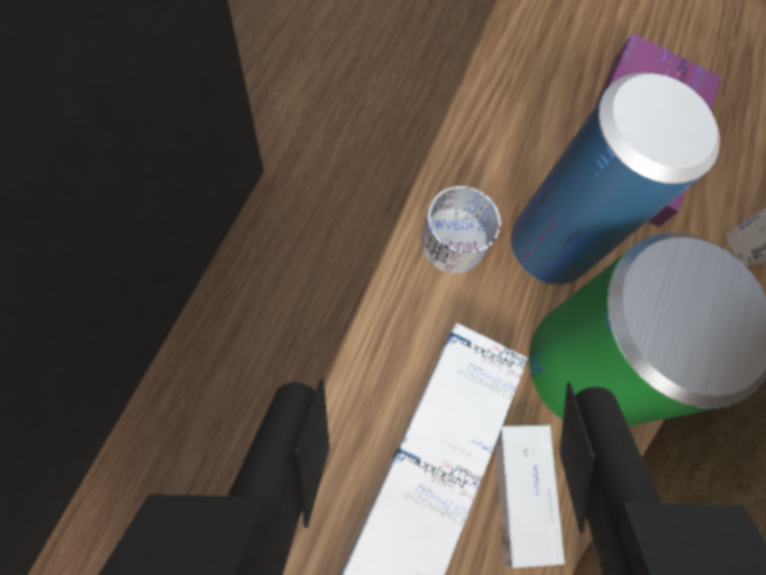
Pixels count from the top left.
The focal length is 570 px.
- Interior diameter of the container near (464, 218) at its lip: 3.8 centimeters
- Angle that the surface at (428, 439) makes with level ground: 0 deg
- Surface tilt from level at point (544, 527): 0 deg
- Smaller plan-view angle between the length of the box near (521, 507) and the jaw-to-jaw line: 87 deg
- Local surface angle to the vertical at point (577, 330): 0 deg
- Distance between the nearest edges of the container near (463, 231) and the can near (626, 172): 1.4 centimeters
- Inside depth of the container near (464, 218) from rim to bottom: 2.7 centimeters
